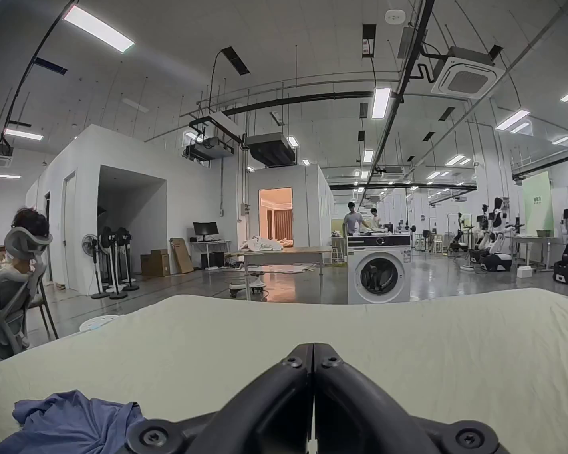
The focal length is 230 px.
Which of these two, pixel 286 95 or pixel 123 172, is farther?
pixel 286 95

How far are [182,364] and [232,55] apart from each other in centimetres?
638.1

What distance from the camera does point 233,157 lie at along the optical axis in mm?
6981

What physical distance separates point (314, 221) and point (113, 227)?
252.29 inches

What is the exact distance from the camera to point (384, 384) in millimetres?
353

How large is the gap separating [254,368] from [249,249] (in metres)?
1.726

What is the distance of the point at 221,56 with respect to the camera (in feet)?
15.041

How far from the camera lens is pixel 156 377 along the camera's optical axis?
39.8 centimetres

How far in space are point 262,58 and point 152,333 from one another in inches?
246.38

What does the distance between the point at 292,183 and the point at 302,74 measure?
3.375 m

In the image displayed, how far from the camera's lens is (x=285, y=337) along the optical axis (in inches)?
25.14

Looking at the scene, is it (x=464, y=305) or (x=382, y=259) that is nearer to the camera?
(x=464, y=305)

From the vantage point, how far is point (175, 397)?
1.116 ft

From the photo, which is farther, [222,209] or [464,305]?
[222,209]

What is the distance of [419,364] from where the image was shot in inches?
15.52

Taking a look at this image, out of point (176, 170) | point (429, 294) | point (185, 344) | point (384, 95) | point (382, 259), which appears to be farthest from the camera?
point (176, 170)

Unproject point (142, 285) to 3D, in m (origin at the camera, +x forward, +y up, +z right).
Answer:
(3.972, -1.110, -2.916)

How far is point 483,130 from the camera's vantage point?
15.897ft

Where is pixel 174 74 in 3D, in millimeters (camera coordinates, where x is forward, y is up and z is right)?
(4940, 4208, -3108)

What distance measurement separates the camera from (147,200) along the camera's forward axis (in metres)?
5.395

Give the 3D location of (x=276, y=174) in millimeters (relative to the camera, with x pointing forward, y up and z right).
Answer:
(7396, 1731, -277)

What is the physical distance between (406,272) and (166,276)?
5117 millimetres

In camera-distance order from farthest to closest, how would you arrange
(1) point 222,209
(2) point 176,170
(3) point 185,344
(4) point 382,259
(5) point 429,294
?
(1) point 222,209
(2) point 176,170
(5) point 429,294
(4) point 382,259
(3) point 185,344
